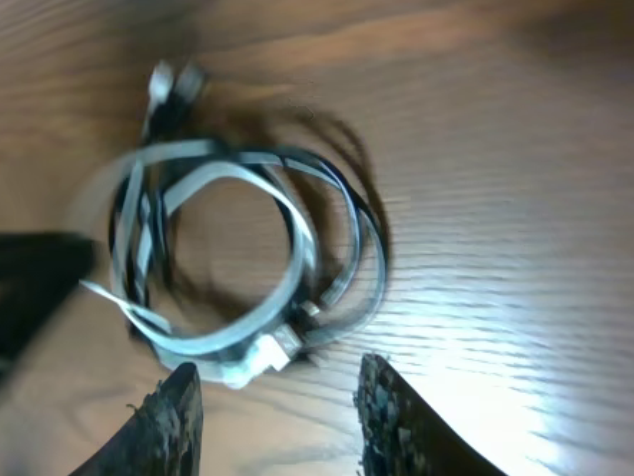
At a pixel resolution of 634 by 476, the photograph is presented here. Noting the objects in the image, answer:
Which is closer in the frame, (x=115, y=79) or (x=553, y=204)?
(x=553, y=204)

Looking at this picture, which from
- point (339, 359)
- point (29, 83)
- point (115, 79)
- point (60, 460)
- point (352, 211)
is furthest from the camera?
point (60, 460)

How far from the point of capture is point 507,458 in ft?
0.690

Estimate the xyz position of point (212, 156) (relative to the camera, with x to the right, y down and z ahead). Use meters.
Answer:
(-0.056, -0.043, 0.243)

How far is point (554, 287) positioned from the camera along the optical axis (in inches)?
7.38

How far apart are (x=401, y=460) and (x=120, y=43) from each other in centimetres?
28.0

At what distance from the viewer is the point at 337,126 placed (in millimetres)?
215

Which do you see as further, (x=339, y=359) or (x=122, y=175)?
(x=122, y=175)

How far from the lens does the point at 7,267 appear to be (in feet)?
0.571

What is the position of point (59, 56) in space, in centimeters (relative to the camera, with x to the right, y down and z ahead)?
(-17.3, -12.2, 29.4)

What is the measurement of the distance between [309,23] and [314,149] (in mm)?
56

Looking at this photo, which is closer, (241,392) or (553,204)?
(553,204)

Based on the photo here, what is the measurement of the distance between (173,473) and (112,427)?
33.6 cm

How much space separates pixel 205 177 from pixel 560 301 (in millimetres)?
176

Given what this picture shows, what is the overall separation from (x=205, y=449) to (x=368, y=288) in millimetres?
173

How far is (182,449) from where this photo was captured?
73mm

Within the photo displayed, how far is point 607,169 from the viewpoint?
0.172 meters

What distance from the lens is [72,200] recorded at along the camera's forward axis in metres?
0.318

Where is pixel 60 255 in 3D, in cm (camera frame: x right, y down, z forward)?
(-11.2, 0.8, 19.2)

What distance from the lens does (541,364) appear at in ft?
0.642

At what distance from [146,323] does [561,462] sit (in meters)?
0.218

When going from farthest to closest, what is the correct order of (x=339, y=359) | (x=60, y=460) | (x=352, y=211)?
(x=60, y=460) → (x=339, y=359) → (x=352, y=211)

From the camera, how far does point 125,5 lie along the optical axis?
25.8 centimetres
